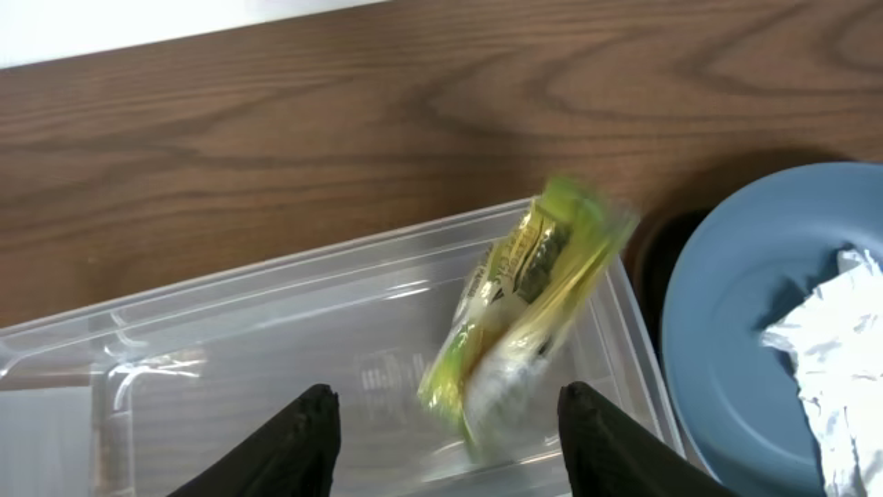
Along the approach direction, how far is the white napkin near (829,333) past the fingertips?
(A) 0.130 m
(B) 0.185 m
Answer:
(A)
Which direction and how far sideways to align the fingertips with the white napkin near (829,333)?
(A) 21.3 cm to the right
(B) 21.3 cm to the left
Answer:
(A)
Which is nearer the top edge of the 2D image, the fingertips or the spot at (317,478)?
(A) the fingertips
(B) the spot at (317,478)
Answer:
(A)
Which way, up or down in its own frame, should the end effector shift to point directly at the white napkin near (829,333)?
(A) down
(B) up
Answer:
(A)
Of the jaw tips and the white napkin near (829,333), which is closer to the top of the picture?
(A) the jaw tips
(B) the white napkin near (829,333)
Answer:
(B)
